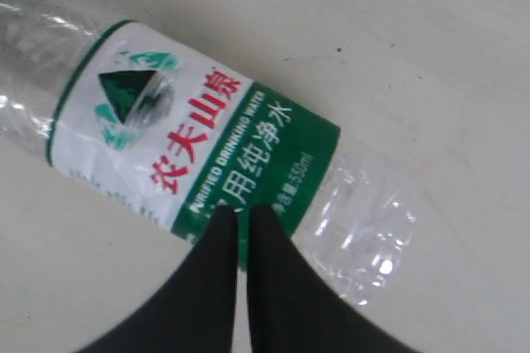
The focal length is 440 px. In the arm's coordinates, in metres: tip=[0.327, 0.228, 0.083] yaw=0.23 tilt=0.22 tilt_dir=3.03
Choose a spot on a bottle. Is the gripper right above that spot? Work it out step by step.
Bottle: pixel (130, 112)
Spot straight below the gripper: (264, 179)
Error right in the image ≈ -0.049 m
Error up in the image ≈ 0.022 m
Image right, in the arm's axes = (cos(yaw), sin(yaw)) = (cos(0.23), sin(0.23)) = (0.974, 0.228)
Image up, in the arm's axes = (-sin(yaw), cos(yaw)) = (-0.228, 0.974)
Move = error right * image right + error up * image up = -0.049 * (0.974, 0.228) + 0.022 * (-0.228, 0.974) = (-0.053, 0.010) m
Target = tip + move = (0.327, 0.228) + (-0.053, 0.010) = (0.274, 0.238) m
Distance to move = sqrt((-0.053)^2 + 0.010^2) = 0.054 m
Lined up (within 0.02 m)? 0.054 >= 0.02, so no
